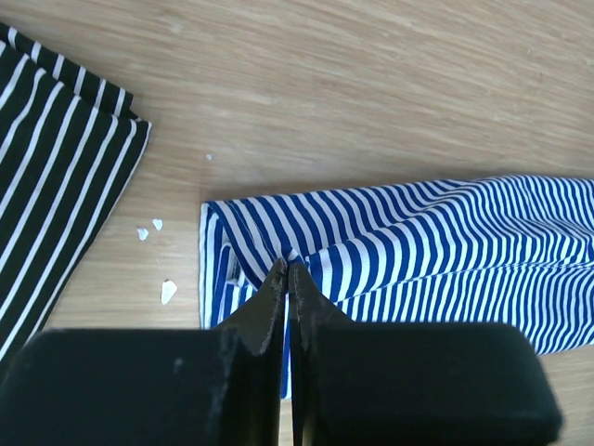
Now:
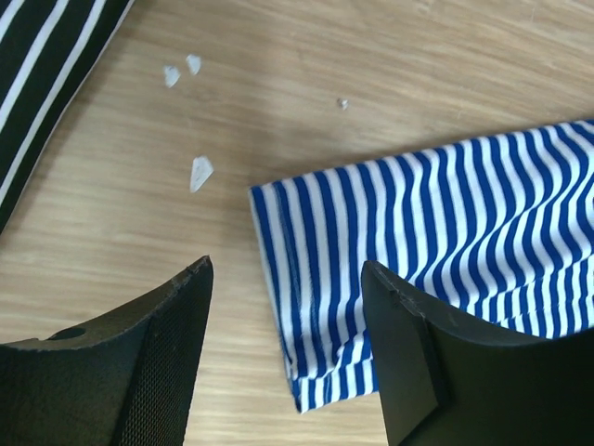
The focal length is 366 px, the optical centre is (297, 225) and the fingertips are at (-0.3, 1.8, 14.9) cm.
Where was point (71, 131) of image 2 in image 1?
[75, 279]
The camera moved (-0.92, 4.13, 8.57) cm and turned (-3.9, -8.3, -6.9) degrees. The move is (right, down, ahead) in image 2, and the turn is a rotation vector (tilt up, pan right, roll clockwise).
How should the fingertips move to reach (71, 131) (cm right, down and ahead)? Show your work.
In image 1: (75, 279)
Lens distortion: small
With the camera's turn undone = (75, 279) rotated by (3.9, 8.3, 6.9) degrees = (140, 229)
Parallax in y = 229 − 131 = 98 px
Pixels from centre = 229 − 225 = 4 px
Depth = (focal length × move down − pixels from centre × move ahead) / parallax = (366 × 4.13 − 4 × 8.57) / 98 = (1511.58 − 34.28) / 98 = 1477.3 / 98 = 15.1 cm
Right of the camera ≈ -9.5 cm
Down from the camera ≈ -3.9 cm
Offset = (right, down, depth) − fingertips = (-9.5, -3.9, 15.1) − (-0.3, 1.8, 14.9) = (-9.2, -5.7, 0.2) cm
Between the fingers? no
